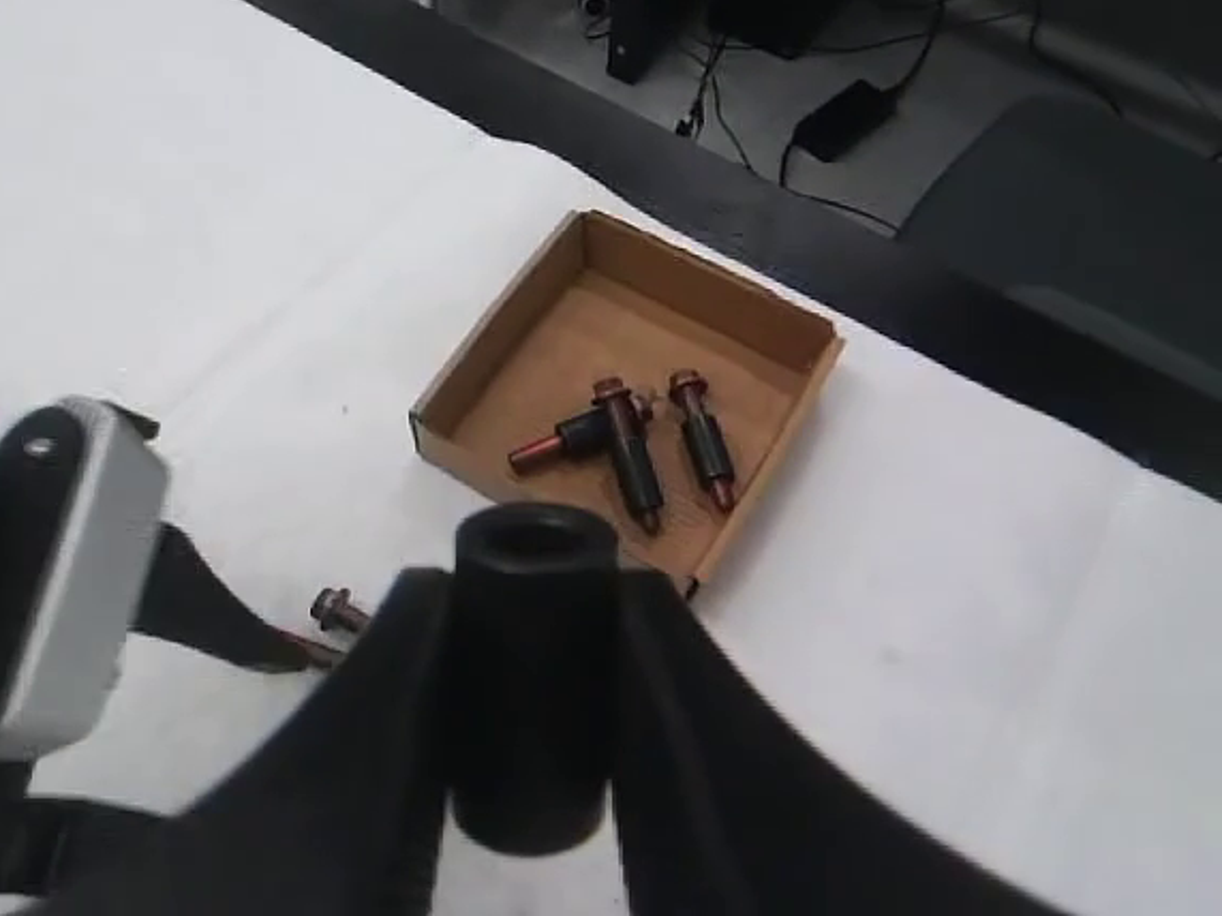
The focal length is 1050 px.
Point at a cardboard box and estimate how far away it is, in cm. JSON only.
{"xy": [476, 367], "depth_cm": 51.5}
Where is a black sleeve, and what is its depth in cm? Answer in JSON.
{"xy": [533, 747], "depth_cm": 10.8}
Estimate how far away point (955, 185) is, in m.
1.025
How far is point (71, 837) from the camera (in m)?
0.266
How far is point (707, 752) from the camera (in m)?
0.081
